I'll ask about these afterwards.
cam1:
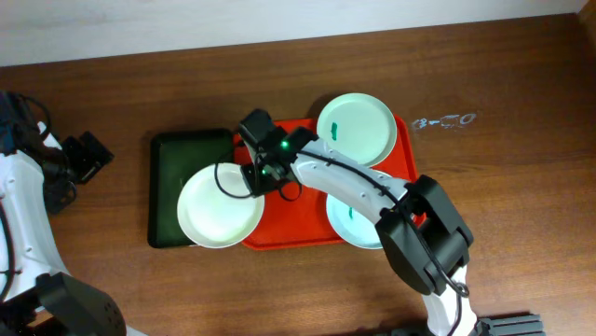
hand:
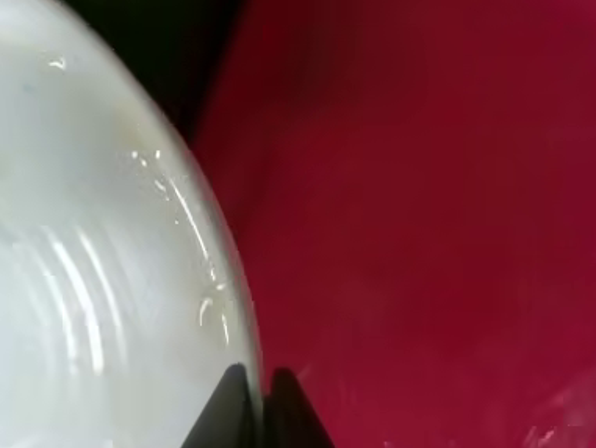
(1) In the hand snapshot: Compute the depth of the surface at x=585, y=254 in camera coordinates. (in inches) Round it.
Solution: about 5 inches
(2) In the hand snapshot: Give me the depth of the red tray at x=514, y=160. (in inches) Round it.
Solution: about 5 inches
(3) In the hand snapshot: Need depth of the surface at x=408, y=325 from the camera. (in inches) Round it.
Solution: about 6 inches
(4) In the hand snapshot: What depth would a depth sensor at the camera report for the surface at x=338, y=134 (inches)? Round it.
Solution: about 6 inches
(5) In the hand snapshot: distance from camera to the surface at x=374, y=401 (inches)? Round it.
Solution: about 6 inches
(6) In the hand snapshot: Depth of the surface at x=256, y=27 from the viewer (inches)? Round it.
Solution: about 6 inches
